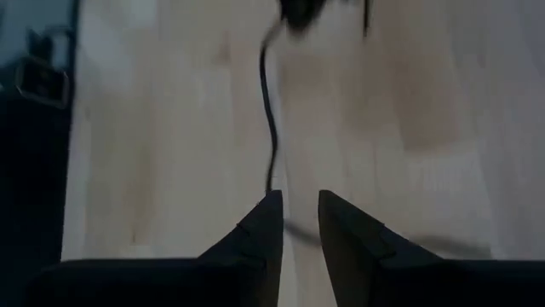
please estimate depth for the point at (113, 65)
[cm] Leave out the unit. 30.1
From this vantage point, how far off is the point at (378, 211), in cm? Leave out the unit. 18.6
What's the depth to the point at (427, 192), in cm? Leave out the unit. 17.9
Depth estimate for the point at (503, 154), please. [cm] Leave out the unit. 16.9
